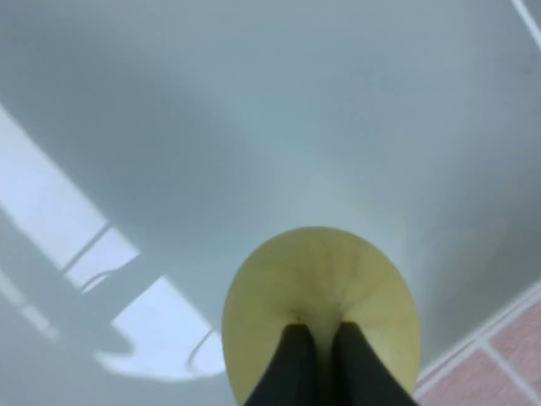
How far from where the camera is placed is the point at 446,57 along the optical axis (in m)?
0.193

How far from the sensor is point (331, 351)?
10.3 cm

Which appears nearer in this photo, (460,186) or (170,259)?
(460,186)

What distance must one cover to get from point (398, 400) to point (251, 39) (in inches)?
6.16

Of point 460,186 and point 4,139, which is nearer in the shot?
point 460,186

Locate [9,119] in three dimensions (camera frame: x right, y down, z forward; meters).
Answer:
(-0.103, -0.033, 0.231)

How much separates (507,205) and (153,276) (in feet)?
0.453

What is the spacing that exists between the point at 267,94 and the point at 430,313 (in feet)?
0.337

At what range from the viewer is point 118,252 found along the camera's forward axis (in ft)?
0.754

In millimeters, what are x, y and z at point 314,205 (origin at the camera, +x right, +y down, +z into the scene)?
(17, 1, 214)

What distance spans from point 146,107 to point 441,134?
0.111 meters

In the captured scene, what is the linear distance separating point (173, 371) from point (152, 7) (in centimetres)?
14.3

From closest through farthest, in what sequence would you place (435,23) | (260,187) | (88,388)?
(435,23), (260,187), (88,388)

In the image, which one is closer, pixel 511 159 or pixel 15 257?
pixel 511 159

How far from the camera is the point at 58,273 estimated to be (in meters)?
0.236

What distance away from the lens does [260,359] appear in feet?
0.399

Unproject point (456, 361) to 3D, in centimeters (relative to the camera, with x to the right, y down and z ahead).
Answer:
(7.2, 6.1, 21.2)

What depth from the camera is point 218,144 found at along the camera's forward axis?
0.217 meters

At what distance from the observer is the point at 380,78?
200mm

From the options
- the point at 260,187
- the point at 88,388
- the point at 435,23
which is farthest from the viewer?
the point at 88,388

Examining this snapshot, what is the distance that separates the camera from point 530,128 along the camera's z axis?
0.189 meters

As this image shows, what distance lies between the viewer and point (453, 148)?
0.645ft
